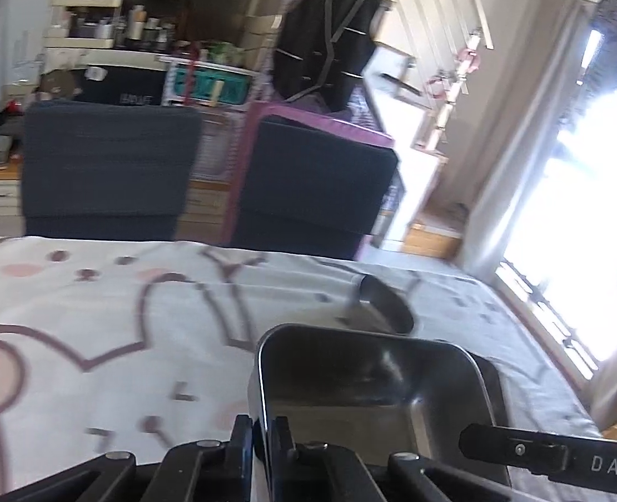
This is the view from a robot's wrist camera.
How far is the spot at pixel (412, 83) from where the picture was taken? 2.100 metres
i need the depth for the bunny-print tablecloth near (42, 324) 0.355 metres
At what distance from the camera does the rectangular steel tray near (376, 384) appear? 0.205 metres
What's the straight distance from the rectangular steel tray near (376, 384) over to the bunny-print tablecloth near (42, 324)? 0.339 metres
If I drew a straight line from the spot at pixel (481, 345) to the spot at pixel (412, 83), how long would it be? 1.871 metres
